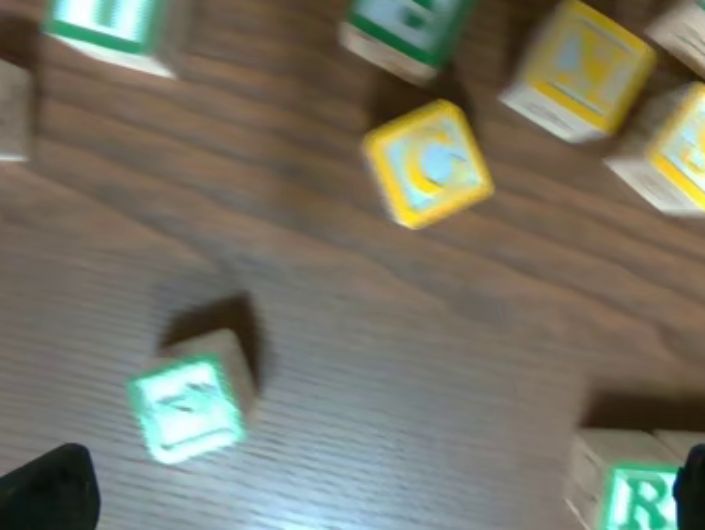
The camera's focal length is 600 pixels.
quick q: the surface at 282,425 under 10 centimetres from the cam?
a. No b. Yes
a
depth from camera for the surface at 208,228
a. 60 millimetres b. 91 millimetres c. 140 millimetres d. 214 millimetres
d
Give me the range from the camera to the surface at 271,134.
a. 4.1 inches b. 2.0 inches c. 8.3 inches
c
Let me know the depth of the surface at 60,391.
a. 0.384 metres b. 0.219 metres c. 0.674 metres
b
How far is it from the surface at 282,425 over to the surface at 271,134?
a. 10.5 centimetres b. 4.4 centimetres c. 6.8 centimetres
a
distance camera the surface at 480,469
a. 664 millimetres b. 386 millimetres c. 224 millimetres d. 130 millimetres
c
